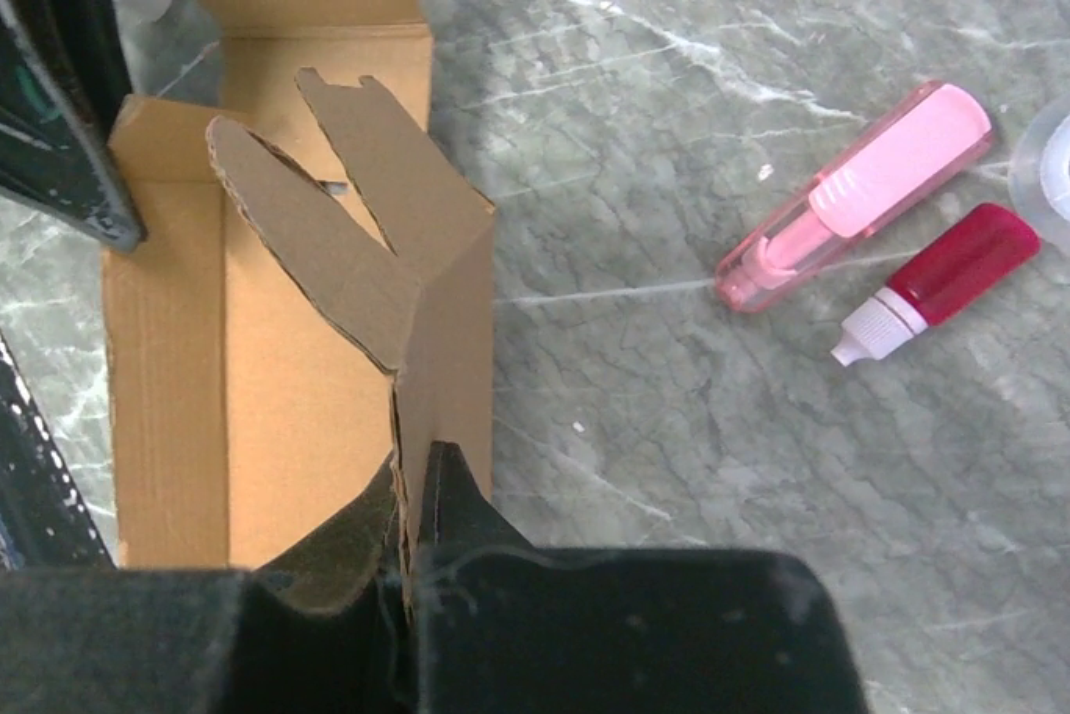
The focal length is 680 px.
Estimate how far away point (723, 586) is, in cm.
3.3
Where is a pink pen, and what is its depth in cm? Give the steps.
Position in the image: (925, 141)
Edge pixels: (826, 167), (873, 232)
Size in pixels = sqrt((873 - 826)**2 + (232 - 167)**2) = 80 px
Actual size ~ 2.4 cm
Depth = focal length * actual size / size in pixels = 680 * 2.4 / 80 = 20.4 cm
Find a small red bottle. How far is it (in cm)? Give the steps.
Position in the image: (984, 246)
Edge pixels: (910, 262), (950, 315)
Size in pixels = sqrt((950 - 910)**2 + (315 - 262)**2) = 66 px
Actual size ~ 1.9 cm
Depth = focal length * actual size / size in pixels = 680 * 1.9 / 66 = 19.6 cm
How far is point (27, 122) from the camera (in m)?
0.218
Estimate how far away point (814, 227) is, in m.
0.209
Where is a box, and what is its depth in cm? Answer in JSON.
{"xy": [304, 340], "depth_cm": 26.9}
